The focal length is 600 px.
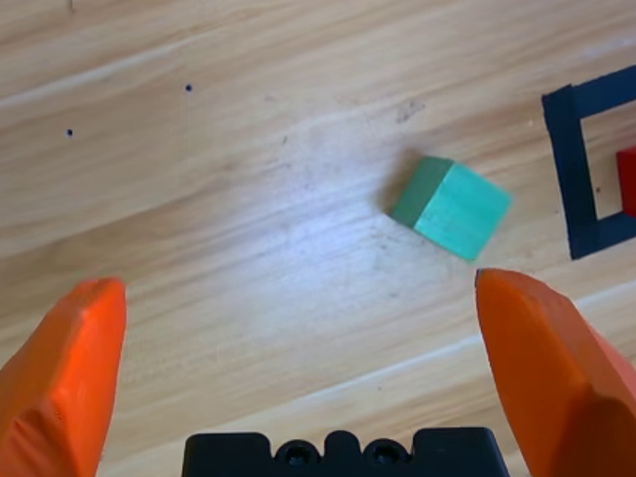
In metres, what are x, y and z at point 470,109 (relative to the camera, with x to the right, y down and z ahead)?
(0.085, -0.073, 0.346)

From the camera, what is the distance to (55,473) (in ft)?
0.306

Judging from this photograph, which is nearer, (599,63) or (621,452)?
(621,452)

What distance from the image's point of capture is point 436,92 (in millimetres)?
340

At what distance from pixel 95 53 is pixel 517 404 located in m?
0.271

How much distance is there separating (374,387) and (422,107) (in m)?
0.170

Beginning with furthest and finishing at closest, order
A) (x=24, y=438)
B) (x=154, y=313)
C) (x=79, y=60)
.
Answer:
(x=154, y=313)
(x=79, y=60)
(x=24, y=438)

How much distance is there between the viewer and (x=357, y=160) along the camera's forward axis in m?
0.339

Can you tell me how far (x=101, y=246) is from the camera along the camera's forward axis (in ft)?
1.051

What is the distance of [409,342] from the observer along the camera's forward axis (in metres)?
0.369

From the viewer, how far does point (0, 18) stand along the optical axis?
0.288 meters

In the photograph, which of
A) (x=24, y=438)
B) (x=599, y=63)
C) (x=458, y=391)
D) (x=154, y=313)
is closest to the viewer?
(x=24, y=438)

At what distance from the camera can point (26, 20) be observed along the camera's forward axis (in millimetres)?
291

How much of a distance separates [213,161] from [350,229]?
8.7 cm

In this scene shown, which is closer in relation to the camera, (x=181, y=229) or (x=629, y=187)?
(x=181, y=229)

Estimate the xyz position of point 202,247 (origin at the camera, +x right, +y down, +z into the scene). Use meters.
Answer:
(-0.065, 0.005, 0.331)

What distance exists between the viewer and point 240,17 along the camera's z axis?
1.021 feet

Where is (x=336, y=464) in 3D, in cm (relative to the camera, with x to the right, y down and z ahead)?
(0.2, 2.9, 7.6)

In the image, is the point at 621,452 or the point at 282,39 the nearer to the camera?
the point at 621,452

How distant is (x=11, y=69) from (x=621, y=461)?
31.1 centimetres

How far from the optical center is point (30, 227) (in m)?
0.311

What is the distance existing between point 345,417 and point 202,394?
91 millimetres

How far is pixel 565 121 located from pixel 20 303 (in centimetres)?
32.9
